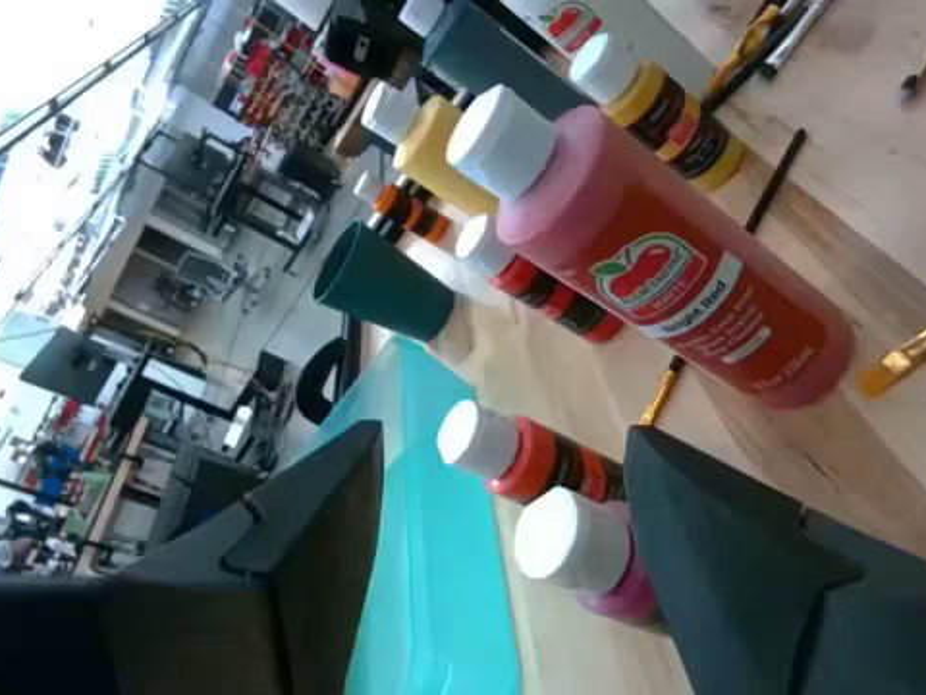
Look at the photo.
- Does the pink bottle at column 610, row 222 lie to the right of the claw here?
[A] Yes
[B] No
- [A]
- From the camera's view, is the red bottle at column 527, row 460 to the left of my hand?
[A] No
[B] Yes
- [A]
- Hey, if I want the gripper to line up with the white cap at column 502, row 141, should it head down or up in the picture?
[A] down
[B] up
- [B]
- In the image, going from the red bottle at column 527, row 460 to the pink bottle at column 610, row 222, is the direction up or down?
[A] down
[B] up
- [B]
